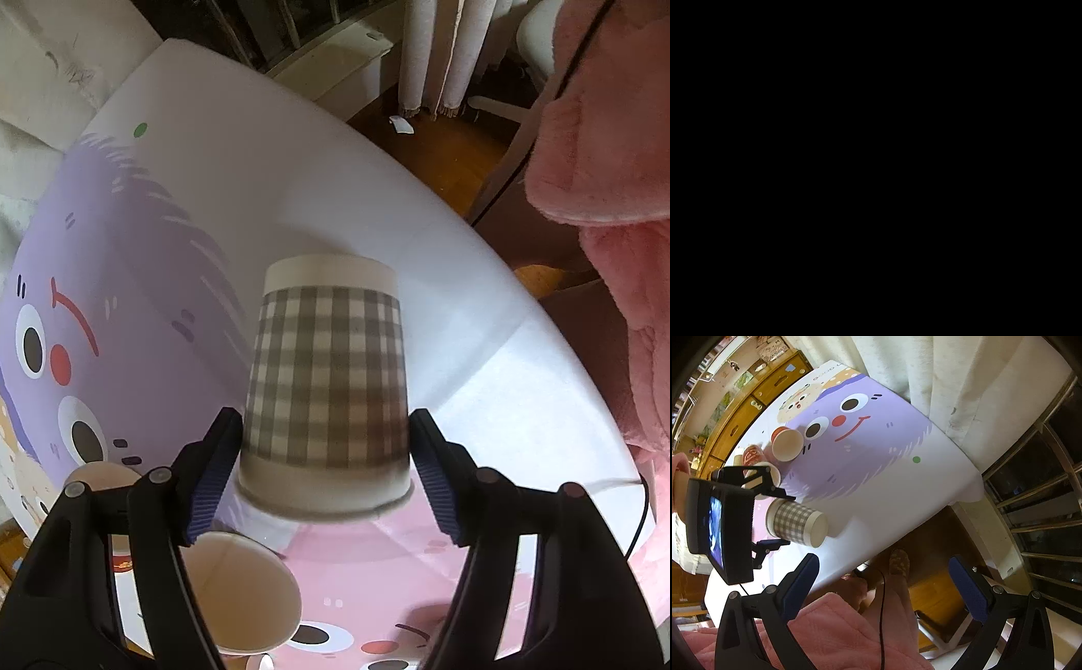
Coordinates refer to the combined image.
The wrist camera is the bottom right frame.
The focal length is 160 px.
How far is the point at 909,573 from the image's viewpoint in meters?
0.847

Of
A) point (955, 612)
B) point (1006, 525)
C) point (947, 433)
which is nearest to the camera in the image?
point (947, 433)

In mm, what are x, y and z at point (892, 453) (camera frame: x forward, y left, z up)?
(255, -15, 100)

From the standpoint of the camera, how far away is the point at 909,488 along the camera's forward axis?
9.53 inches

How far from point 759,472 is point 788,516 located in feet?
0.250

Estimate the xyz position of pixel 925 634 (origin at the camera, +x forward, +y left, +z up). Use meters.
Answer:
(0.694, -0.244, -0.714)

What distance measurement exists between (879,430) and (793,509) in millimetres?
204

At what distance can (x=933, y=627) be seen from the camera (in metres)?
0.759

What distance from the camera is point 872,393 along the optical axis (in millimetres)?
288

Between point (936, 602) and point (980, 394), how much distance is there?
38.26 inches

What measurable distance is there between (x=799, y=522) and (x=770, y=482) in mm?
70

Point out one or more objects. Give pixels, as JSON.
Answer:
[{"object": "wooden cabinet", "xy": [748, 400]}]

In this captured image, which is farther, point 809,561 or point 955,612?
point 955,612

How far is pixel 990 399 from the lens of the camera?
115 millimetres

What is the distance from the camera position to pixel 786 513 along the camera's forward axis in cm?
19.3

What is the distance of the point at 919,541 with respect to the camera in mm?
867

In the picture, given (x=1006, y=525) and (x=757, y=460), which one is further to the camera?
(x=1006, y=525)

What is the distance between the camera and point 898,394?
292 millimetres
